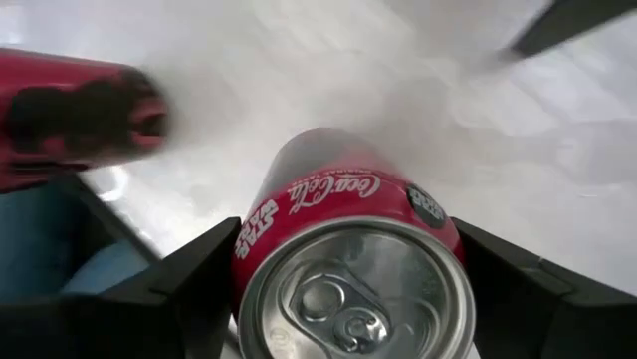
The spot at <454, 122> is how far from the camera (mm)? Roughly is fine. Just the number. 179
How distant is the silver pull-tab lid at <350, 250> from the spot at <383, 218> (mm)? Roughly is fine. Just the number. 10
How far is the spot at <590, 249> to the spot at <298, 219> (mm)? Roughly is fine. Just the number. 185
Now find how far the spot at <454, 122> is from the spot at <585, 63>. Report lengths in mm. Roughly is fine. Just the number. 64
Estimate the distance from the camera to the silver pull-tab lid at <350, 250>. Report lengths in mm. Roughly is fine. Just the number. 71
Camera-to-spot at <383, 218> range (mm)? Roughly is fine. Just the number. 69
